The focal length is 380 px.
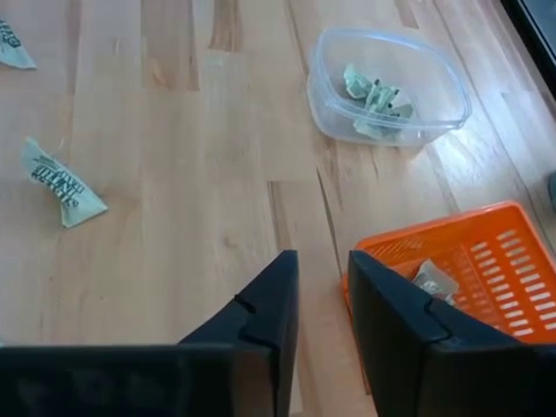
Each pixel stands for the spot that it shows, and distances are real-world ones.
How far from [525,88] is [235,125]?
1.257 ft

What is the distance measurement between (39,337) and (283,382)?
0.617ft

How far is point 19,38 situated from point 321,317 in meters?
0.288

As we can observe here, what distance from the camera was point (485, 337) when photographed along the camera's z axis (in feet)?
0.199

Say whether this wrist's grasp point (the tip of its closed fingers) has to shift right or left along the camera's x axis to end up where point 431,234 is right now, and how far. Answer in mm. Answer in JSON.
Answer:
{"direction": "right", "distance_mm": 88}

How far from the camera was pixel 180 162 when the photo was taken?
0.269m

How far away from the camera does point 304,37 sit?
367 millimetres

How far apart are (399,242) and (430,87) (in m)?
0.233

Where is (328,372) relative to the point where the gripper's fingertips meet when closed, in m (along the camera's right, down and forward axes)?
(0.016, 0.085, 0.129)

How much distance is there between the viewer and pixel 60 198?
0.221 m

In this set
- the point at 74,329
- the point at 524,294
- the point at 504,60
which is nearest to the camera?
the point at 74,329

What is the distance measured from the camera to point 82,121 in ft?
0.858

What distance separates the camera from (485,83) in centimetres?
43.0

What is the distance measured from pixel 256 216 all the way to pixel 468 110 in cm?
21.7

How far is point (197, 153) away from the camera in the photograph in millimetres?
277

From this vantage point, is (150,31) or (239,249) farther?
(150,31)

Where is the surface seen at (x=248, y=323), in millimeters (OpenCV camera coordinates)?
(-5, 20, 65)

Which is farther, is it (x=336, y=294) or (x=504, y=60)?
(x=504, y=60)

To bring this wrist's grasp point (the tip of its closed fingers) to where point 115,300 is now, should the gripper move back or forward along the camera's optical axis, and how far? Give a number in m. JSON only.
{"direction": "forward", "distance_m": 0.112}

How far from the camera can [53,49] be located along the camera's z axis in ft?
0.913

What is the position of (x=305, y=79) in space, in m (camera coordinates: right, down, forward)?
(0.025, -0.117, 0.342)

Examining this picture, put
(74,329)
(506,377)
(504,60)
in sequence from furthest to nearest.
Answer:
(504,60), (74,329), (506,377)

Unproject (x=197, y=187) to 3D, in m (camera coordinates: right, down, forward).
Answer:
(-0.055, -0.015, 0.265)

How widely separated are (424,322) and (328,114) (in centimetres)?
26.0

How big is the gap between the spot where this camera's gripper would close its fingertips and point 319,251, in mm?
164

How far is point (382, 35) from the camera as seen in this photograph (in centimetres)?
35.9

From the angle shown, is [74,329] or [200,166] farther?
[200,166]
